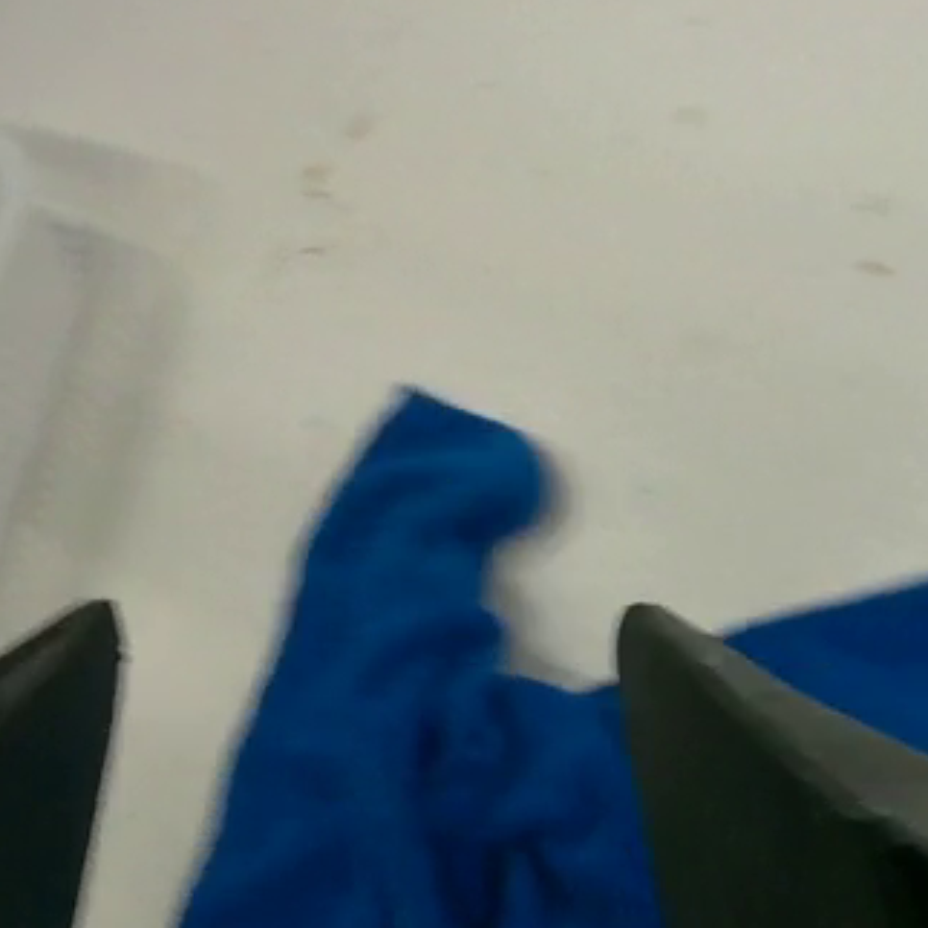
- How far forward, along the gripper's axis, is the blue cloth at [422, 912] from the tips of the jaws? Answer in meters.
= 0.068
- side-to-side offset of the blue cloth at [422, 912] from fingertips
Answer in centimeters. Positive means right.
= +1.8
